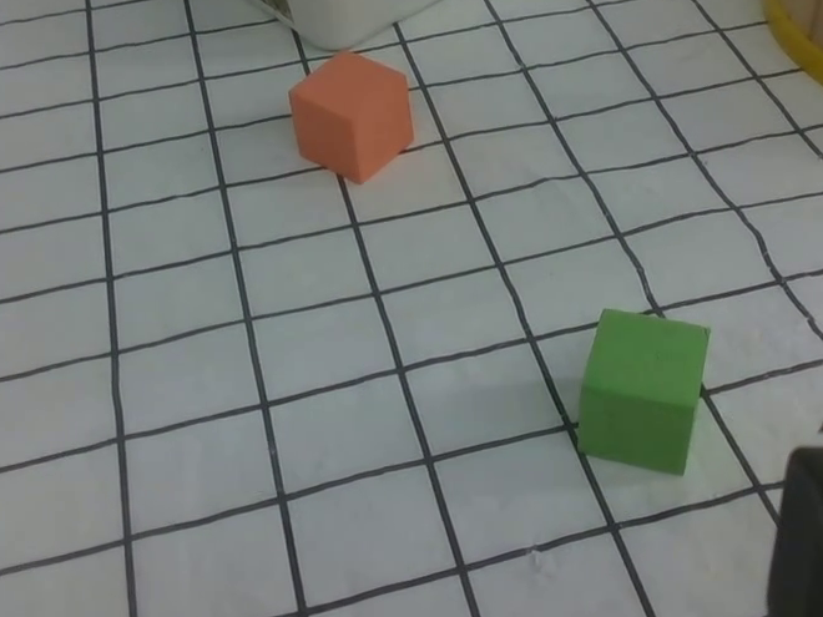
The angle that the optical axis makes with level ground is 47 degrees.
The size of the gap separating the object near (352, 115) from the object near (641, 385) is 138mm.
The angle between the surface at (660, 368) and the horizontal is 1 degree.
